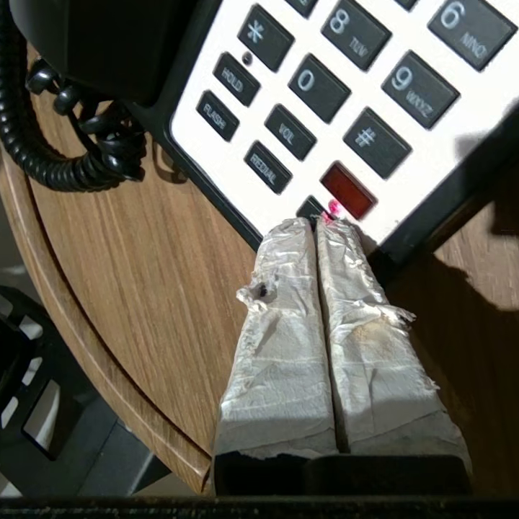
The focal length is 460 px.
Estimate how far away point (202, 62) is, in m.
0.128
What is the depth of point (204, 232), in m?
0.186
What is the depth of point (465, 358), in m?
0.145
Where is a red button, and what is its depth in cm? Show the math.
Location: (347, 191)
Edges: (327, 171), (368, 212)
Apparent span = sqrt((368 - 327)**2 + (212 - 171)**2) = 58 px
Real span ~ 1.4 cm
Depth = focal length * real span / apparent span = 460 * 1.4 / 58 = 11.1 cm
